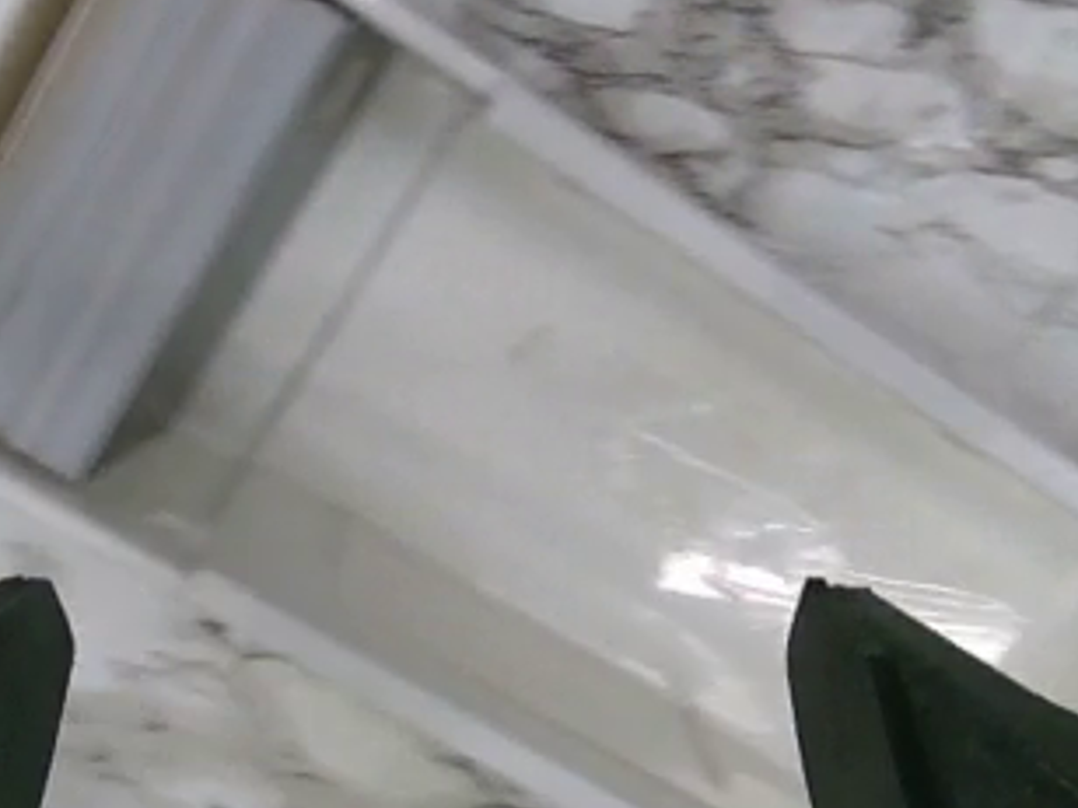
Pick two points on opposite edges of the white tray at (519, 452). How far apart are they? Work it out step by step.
True span ≈ 12.2 cm
Opposite edges: (493, 761), (776, 266)
Apparent span = √((776 - 493)² + (761 - 266)²) = 570 px
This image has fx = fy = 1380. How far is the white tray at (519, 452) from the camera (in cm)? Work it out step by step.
Distance from the camera = focal length · true span / apparent span = 1380 · 12.2 / 570 = 29.5 cm
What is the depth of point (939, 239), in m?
0.273
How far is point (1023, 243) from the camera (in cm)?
27.4
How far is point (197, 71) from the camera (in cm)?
20.1
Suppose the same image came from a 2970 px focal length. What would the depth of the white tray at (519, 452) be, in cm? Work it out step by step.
Distance from the camera = focal length · true span / apparent span = 2970 · 12.2 / 570 = 63.6 cm
